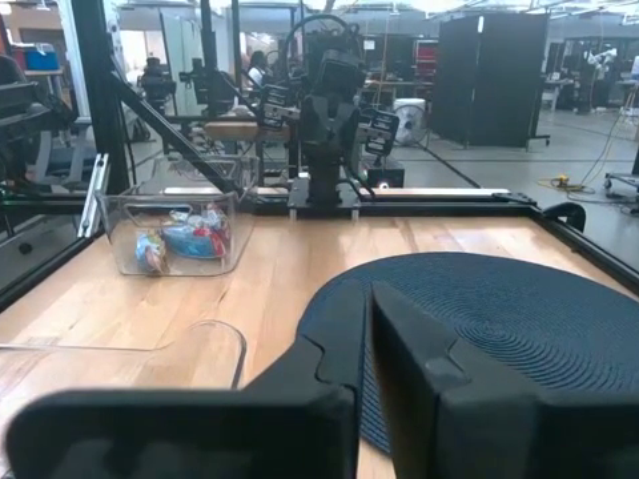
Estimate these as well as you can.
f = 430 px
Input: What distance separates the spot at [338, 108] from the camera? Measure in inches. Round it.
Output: 23 inches
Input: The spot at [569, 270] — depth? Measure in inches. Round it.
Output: 22 inches
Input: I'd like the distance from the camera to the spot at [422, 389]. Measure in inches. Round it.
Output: 3 inches
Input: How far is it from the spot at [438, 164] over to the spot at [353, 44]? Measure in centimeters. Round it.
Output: 467 centimeters
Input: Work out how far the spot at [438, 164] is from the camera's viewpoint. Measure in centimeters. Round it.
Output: 504 centimeters
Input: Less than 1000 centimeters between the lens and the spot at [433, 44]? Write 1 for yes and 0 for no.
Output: 1
